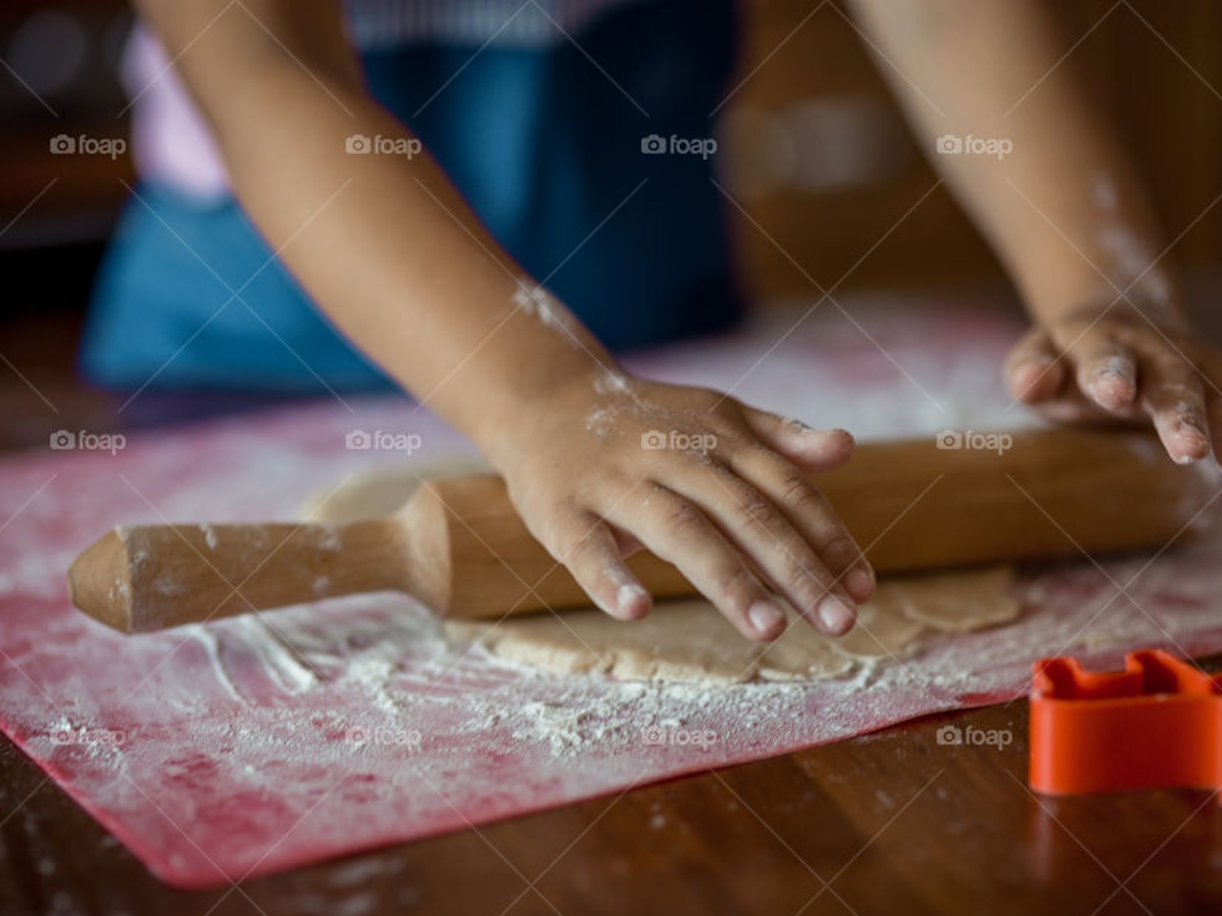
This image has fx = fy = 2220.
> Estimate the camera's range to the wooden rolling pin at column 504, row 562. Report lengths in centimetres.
64.2
